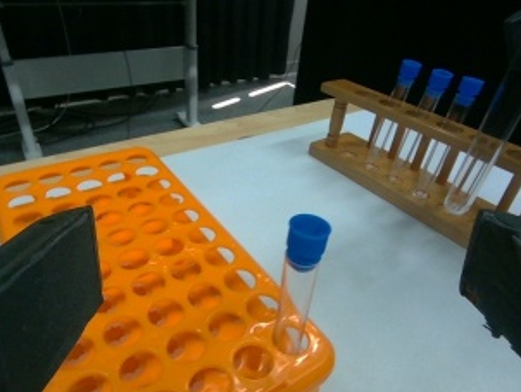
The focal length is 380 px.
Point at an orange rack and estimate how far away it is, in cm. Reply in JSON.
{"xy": [175, 353], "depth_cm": 17.7}
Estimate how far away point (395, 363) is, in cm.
23.0
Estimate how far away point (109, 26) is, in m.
1.786
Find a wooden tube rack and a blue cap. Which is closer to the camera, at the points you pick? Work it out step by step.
Wooden tube rack: pixel (340, 151), depth ≈ 42.7 cm
Blue cap: pixel (309, 228), depth ≈ 14.5 cm
Compare the depths: 14.5 < 42.7
Closer to the camera: blue cap
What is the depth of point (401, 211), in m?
0.365
